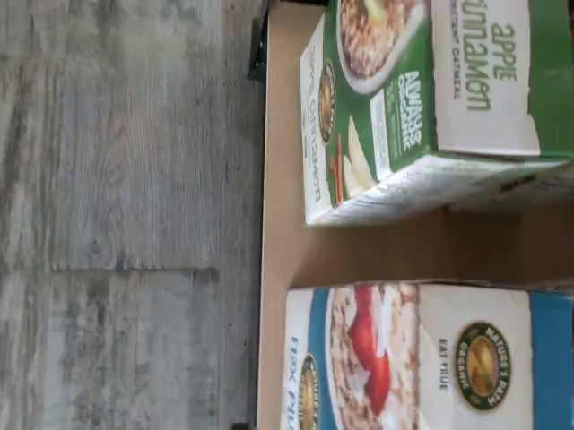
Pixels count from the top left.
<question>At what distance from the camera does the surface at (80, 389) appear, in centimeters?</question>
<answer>42.4 centimeters</answer>
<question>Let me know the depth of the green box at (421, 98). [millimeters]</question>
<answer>200 millimeters</answer>
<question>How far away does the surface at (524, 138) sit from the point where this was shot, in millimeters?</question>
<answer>203 millimeters</answer>
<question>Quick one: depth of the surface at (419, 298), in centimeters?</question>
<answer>18.5 centimeters</answer>
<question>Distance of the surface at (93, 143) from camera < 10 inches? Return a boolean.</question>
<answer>false</answer>
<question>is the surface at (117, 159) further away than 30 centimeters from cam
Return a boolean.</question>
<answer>true</answer>
